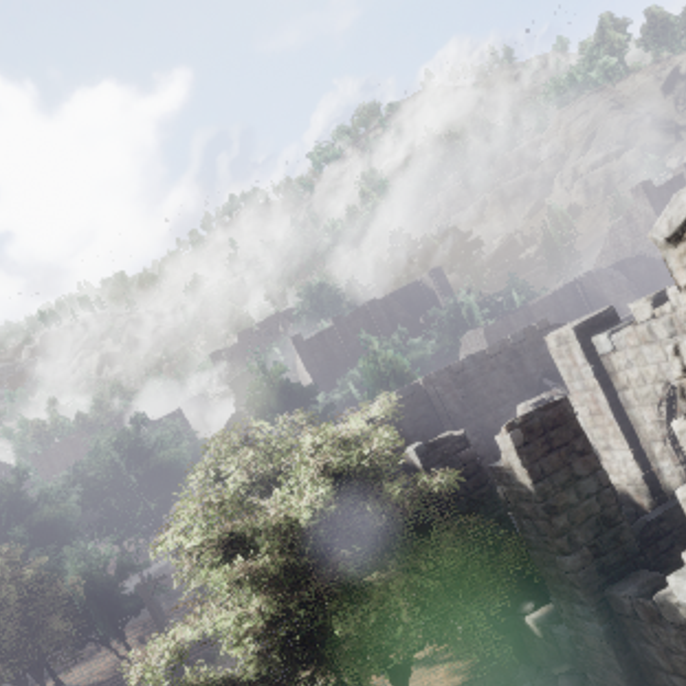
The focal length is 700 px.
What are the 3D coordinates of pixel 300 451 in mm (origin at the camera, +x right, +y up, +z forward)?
(-868, -2188, 13335)

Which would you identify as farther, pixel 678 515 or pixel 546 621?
pixel 678 515

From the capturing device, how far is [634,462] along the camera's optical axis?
1780 centimetres

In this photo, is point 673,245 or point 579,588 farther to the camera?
point 579,588

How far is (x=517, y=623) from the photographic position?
16.0m

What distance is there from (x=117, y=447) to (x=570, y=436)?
48.0 m

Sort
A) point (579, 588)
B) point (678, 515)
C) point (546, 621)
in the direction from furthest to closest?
point (678, 515) → point (546, 621) → point (579, 588)

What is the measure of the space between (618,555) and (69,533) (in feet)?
147

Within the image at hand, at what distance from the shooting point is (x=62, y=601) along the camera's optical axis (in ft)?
97.9

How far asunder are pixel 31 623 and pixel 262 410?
1907 cm

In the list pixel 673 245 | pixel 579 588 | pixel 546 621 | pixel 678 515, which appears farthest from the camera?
pixel 678 515

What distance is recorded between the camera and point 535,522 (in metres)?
12.4

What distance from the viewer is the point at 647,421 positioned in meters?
17.3

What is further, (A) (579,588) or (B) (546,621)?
(B) (546,621)

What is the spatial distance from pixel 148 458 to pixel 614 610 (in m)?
48.1

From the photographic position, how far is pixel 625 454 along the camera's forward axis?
17981 millimetres

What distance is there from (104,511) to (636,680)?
48.1 metres

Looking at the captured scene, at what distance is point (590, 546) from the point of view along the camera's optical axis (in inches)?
472

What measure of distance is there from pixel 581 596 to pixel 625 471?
7074 millimetres

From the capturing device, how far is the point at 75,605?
104ft

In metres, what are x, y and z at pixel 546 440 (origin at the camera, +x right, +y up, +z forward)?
(3.40, -1.78, 12.14)

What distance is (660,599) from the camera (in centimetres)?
1046

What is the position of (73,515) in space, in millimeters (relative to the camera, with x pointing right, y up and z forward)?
(-19589, -12685, 48114)
